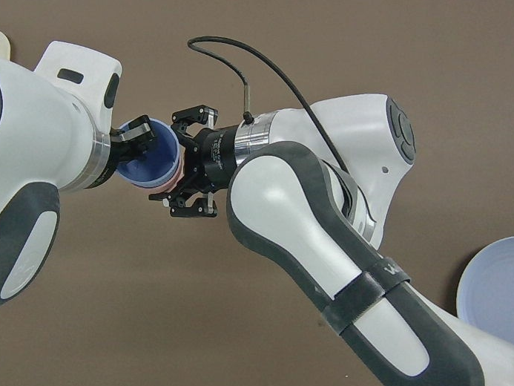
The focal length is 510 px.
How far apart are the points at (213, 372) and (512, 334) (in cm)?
48.7
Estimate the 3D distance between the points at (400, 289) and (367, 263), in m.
0.029
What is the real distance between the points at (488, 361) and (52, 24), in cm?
83.6
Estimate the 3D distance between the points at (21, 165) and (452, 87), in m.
0.786
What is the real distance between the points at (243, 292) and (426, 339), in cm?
51.7
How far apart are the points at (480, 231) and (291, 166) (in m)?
0.581
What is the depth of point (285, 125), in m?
0.531
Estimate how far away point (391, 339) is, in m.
0.352
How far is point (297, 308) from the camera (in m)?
0.839
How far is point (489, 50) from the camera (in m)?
0.885
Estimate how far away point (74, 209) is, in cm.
85.4
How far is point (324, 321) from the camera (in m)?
0.837
